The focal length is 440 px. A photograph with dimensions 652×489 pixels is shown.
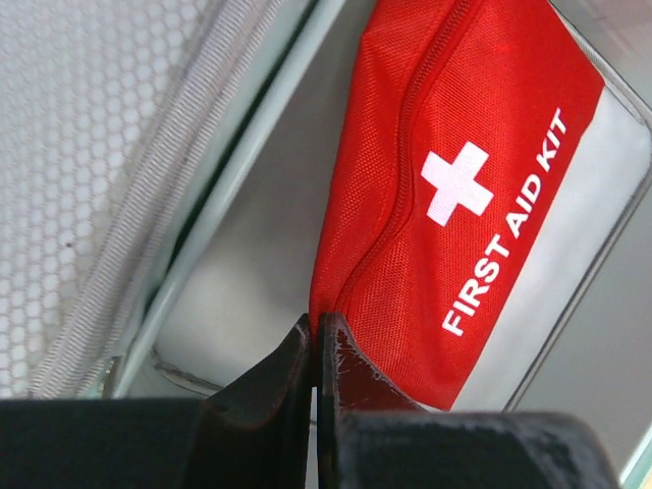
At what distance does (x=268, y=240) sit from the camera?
198mm

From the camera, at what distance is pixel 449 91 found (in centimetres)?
17.4

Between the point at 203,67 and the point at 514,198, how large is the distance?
15.2 cm

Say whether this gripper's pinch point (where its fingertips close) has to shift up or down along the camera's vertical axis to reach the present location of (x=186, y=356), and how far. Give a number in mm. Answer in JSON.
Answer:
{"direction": "down", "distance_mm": 24}

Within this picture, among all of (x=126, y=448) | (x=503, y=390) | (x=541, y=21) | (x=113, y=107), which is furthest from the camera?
(x=503, y=390)

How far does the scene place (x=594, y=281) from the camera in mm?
245

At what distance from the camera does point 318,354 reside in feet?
0.40

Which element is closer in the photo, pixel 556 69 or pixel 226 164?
pixel 226 164

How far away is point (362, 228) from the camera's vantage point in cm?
16.5

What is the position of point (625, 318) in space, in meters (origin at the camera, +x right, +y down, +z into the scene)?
(0.157, 0.039, 0.220)

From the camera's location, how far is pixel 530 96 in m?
0.19

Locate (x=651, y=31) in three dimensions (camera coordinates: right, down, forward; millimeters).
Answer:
(142, -93, 182)

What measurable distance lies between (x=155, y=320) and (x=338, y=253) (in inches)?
2.67

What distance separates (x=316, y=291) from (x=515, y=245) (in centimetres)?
10.9

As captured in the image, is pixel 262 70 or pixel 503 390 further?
pixel 503 390

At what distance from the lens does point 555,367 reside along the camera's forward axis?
0.24 m

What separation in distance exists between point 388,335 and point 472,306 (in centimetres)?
5.0

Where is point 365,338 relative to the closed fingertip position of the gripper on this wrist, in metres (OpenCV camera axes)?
(0.016, 0.012, 0.028)

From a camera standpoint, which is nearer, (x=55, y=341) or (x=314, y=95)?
(x=55, y=341)

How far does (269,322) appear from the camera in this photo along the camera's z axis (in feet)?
0.68

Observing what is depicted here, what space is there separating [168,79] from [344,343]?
7.6 cm

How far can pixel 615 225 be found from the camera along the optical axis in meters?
0.25

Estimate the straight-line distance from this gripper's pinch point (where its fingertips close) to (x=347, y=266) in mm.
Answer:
26

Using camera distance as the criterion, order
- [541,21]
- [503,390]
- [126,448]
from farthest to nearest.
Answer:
[503,390]
[541,21]
[126,448]

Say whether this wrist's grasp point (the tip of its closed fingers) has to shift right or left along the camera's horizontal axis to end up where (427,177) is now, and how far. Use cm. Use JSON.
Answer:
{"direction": "right", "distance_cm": 4.3}

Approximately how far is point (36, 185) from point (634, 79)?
26.0cm

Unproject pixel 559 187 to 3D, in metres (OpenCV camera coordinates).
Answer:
(0.128, -0.031, 0.233)
